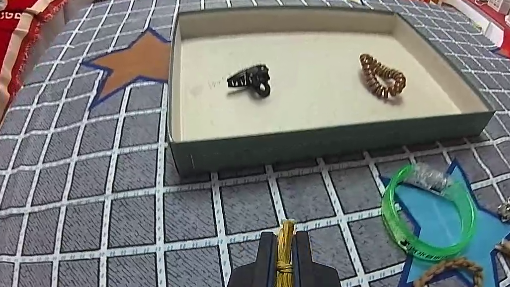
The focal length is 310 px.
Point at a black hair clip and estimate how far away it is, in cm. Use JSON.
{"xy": [256, 76], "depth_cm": 25.8}
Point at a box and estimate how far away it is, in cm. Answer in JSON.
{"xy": [499, 0], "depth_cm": 154.7}
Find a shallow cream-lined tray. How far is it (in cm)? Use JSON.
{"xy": [319, 110], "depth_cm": 26.3}
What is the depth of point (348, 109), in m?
0.27
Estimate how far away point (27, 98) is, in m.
0.25
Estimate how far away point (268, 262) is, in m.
0.10
